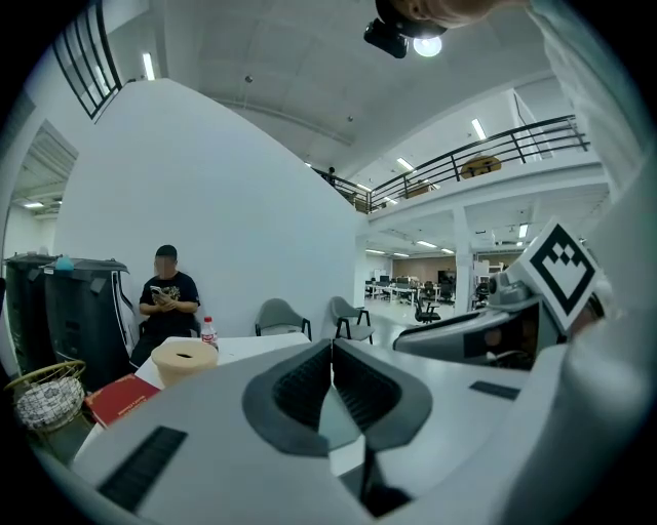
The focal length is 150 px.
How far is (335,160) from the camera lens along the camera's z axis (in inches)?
229.38

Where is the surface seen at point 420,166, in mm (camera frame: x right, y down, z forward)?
(2246, -2411, 3121)

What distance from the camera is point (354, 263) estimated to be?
210.3 centimetres

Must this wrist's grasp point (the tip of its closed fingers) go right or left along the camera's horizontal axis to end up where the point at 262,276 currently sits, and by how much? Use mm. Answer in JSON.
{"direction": "left", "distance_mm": 671}

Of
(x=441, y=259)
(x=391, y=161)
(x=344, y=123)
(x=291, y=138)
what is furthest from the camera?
(x=441, y=259)

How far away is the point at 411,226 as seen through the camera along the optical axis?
156.40 inches

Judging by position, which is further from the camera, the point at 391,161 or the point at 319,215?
the point at 391,161

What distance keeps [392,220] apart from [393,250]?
322.7cm

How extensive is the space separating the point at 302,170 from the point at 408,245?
559.9 cm

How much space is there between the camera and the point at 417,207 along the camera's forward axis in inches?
120.09

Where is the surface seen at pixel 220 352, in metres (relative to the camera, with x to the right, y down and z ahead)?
(-0.443, 0.360, 0.507)

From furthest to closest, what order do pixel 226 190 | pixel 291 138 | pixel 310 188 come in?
pixel 291 138 > pixel 310 188 > pixel 226 190

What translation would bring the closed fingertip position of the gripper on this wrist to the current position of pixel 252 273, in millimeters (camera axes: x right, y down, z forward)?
(-757, 34, 1311)

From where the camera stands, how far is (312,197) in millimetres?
1793

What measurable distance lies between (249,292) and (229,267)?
0.314m

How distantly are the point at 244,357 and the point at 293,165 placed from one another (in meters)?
1.943

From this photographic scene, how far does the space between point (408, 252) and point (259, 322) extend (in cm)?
724.1

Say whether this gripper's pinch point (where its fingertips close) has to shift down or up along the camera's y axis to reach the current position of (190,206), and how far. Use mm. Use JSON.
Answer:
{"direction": "up", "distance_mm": 591}

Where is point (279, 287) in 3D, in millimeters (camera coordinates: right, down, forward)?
(-511, 243, 1562)

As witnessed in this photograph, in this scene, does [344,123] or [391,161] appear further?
[391,161]

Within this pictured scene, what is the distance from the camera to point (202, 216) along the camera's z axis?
1.177 meters

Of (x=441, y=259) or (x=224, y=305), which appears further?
(x=441, y=259)

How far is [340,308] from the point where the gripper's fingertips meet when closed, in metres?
1.822

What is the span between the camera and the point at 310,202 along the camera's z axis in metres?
1.773

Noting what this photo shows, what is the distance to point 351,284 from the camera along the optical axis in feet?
6.763

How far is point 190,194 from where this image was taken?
3.611ft

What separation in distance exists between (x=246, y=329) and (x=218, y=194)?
136.0 cm
